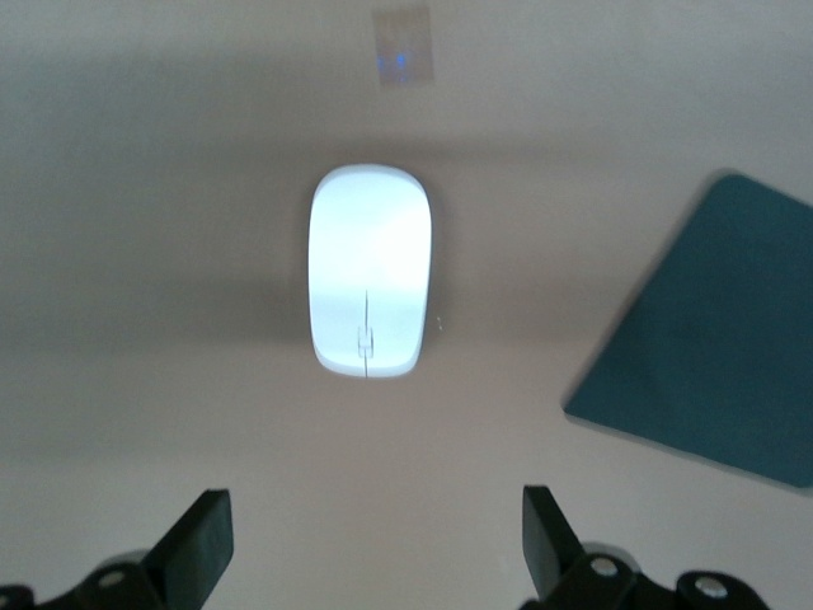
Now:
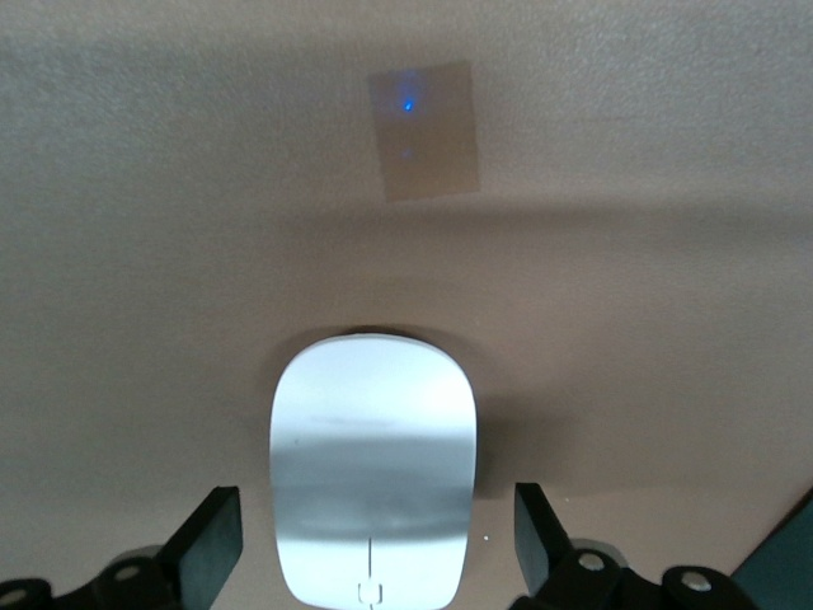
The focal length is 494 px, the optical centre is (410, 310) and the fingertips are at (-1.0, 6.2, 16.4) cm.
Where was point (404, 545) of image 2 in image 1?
[387, 296]
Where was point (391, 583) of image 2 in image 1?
[379, 329]
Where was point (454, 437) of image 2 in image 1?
[418, 233]
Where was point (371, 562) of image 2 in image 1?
[367, 308]
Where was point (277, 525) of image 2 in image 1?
[310, 297]
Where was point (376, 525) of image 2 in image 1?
[372, 284]
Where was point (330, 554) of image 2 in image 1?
[342, 299]
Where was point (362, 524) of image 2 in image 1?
[363, 282]
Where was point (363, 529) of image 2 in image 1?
[363, 285]
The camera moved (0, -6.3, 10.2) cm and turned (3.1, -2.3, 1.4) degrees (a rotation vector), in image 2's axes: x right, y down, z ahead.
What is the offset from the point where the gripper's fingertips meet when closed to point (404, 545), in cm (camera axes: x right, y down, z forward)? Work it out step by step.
Match in image 1: (387, 296)
Lens distortion: small
Without the rotation = (387, 296) rotated by (-3.1, 2.3, -1.4) degrees = (407, 323)
Parallax in y = 323 - 545 = -222 px
Pixels from centre = 323 - 310 = 13 px
Depth = (focal length * move down - pixels from centre * move ahead) / parallax = (494 * (-6.3) - 13 * 10.2) / (-222) = (-3112.2 - 132.6) / (-222) = -3244.8 / (-222) = 14.6 cm
Right of the camera = (x - centre x) * depth / focal length = (404 - 410) * 14.6 / 494 = -0.2 cm
Down from the camera = (y - centre y) * depth / focal length = (545 - 310) * 14.6 / 494 = 6.9 cm
Offset = (right, down, depth) - fingertips = (-0.2, 6.9, 14.6) - (-1.0, 6.2, 16.4) = (0.8, 0.7, -1.8) cm
Is that point where the fingertips would close? yes
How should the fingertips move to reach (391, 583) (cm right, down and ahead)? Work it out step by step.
Match in image 1: (379, 329)
Lens distortion: small
Without the rotation = (379, 329) rotated by (-3.1, 2.3, -1.4) degrees = (400, 356)
Parallax in y = 356 - 583 = -227 px
Pixels from centre = 356 - 310 = 46 px
Depth = (focal length * move down - pixels from centre * move ahead) / parallax = (494 * (-6.3) - 46 * 10.2) / (-227) = (-3112.2 - 469.2) / (-227) = -3581.4 / (-227) = 15.8 cm
Right of the camera = (x - centre x) * depth / focal length = (391 - 410) * 15.8 / 494 = -0.6 cm
Down from the camera = (y - centre y) * depth / focal length = (583 - 310) * 15.8 / 494 = 8.7 cm
Offset = (right, down, depth) - fingertips = (-0.6, 8.7, 15.8) - (-1.0, 6.2, 16.4) = (0.4, 2.5, -0.6) cm
Is that point where the fingertips would close? no
